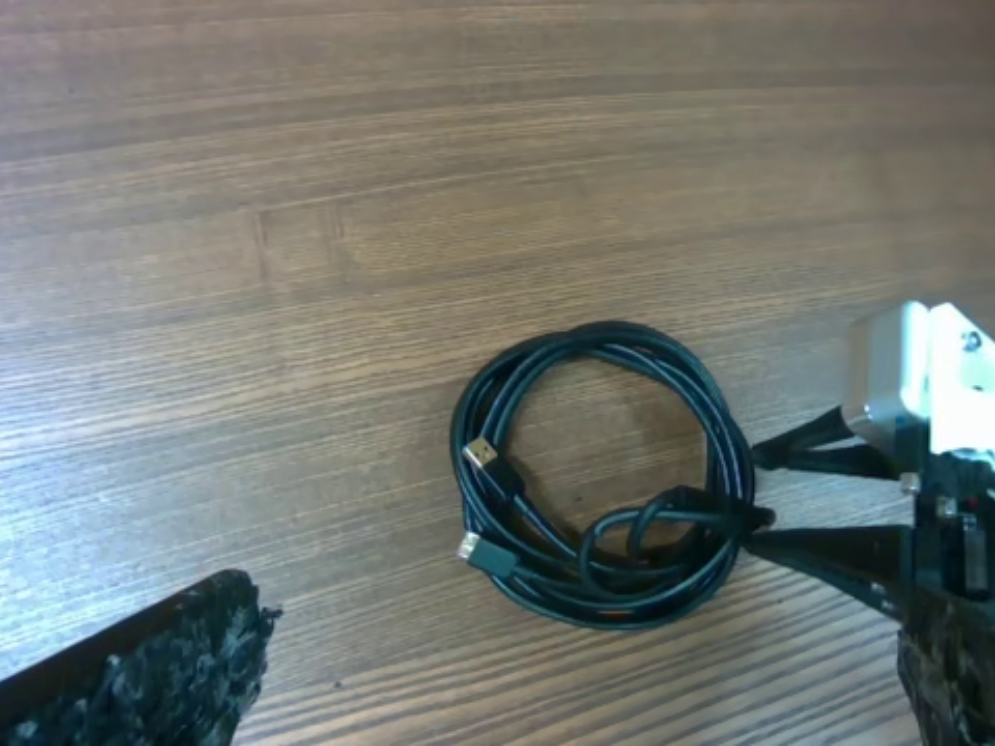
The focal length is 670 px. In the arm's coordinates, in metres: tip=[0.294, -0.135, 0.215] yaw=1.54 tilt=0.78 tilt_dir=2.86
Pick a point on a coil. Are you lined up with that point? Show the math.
Coil: at (595, 342)
Where the gripper would land if it went straight down: (466, 589)
Offset right in the image ~ 0.055 m
Offset up in the image ~ 0.118 m
Image right, in the arm's axes = (cos(yaw), sin(yaw)) = (cos(1.54), sin(1.54)) = (0.031, 1.000)
Image up, in the arm's axes = (-sin(yaw), cos(yaw)) = (-1.000, 0.031)
Move = offset right * image right + offset up * image up = 0.055 * (0.031, 1.000) + 0.118 * (-1.000, 0.031) = (-0.116, 0.059) m
Goal = tip + move = (0.294, -0.135) + (-0.116, 0.059) = (0.178, -0.076) m
Distance to move = sqrt((-0.116)**2 + 0.059**2) = 0.130 m
Lined up (within 0.02 m)? 0.130 >= 0.02, so no
